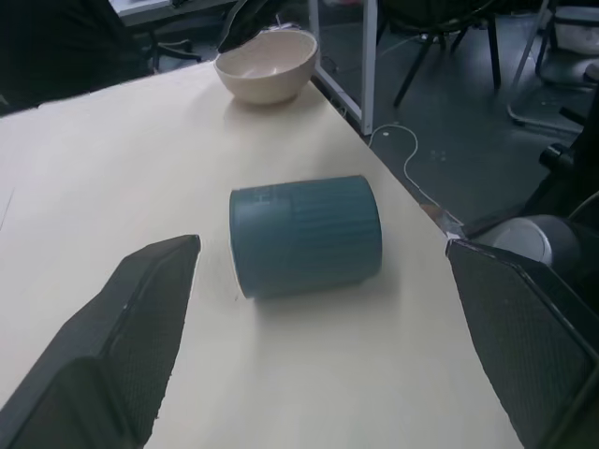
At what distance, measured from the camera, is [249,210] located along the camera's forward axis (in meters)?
0.24

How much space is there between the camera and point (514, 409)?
72 mm

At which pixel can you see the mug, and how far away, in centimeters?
(305, 235), 24.1 centimeters

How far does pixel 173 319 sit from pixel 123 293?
0.054 ft

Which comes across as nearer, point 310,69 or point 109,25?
point 310,69

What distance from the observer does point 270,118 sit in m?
0.47

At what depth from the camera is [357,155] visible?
399 millimetres

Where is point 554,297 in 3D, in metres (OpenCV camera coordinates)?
(0.046, 0.013, 0.065)

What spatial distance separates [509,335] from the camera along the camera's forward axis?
0.241ft

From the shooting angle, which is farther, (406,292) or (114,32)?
(114,32)

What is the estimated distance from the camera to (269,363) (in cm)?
24.5

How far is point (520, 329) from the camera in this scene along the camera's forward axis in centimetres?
7.0

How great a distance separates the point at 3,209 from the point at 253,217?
0.37 metres

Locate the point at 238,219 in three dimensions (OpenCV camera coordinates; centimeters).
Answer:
(-4.1, -0.4, 24.4)

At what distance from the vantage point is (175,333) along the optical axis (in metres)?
0.08

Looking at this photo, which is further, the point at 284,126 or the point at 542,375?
the point at 284,126

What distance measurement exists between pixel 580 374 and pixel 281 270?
0.20m
